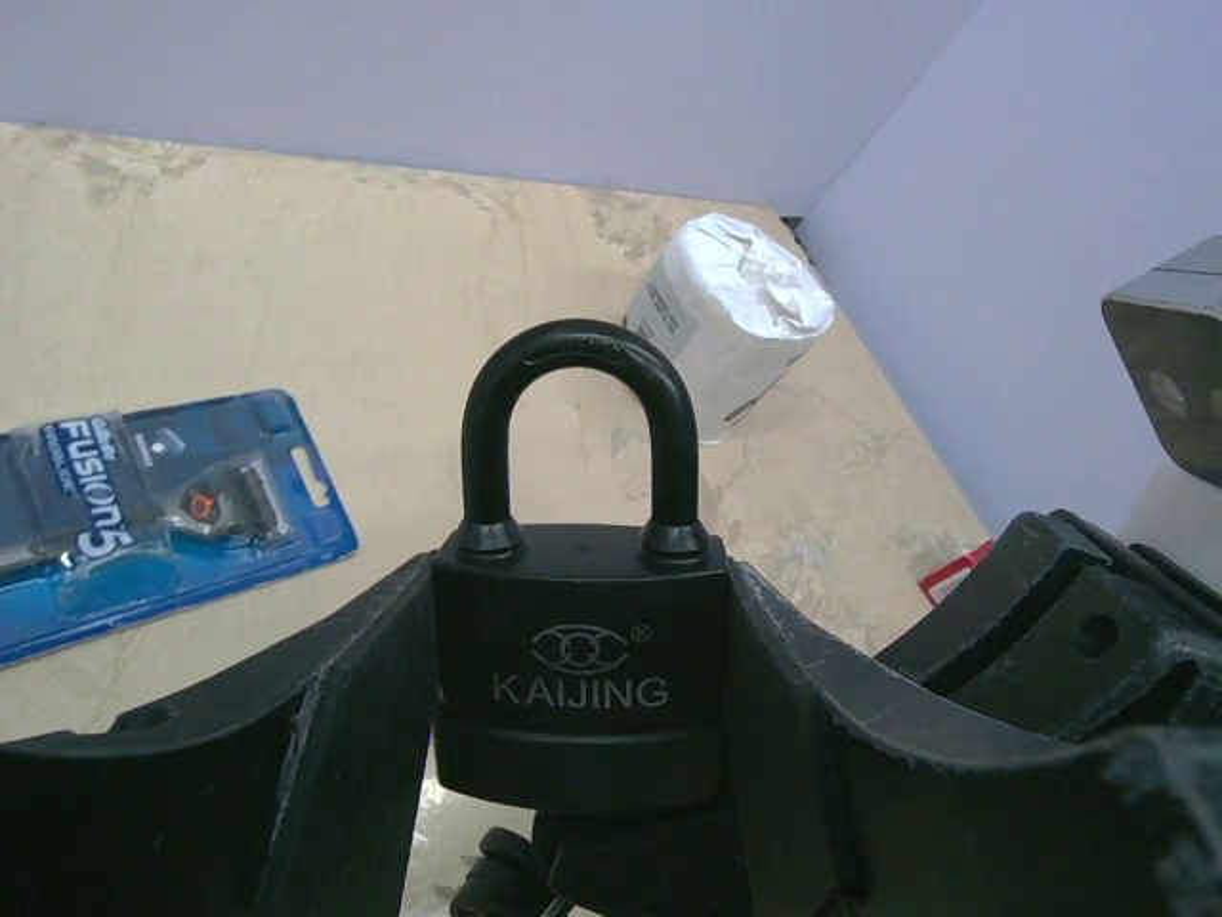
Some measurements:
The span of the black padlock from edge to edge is 5.0 centimetres.
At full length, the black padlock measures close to 8.4 centimetres.
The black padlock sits 12.4 centimetres from the camera.
